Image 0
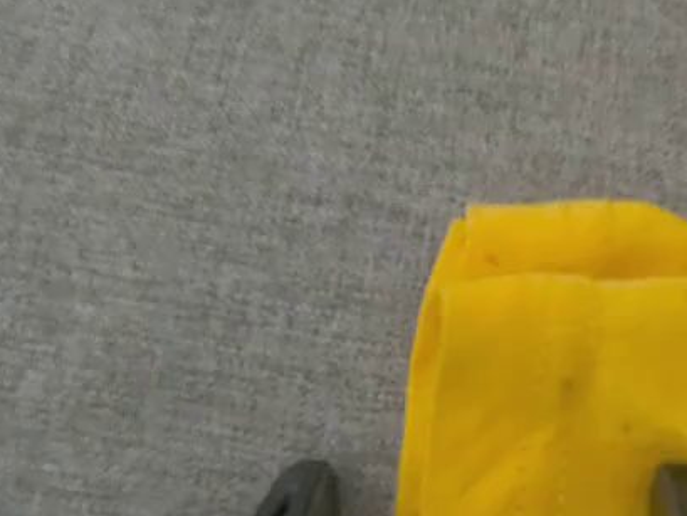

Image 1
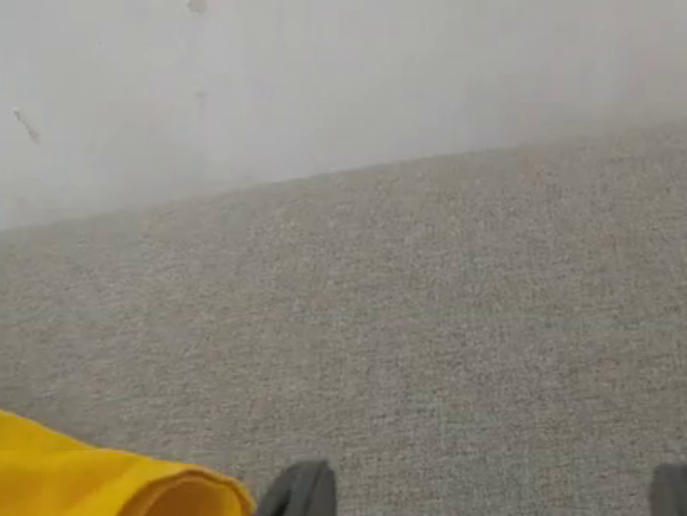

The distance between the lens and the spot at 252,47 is 0.483 m.
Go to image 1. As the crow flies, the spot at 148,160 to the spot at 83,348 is 0.249 m.
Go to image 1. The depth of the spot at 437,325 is 0.266 m.
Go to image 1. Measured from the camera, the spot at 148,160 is 0.537 m away.
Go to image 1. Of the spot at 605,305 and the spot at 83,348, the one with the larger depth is the spot at 83,348.
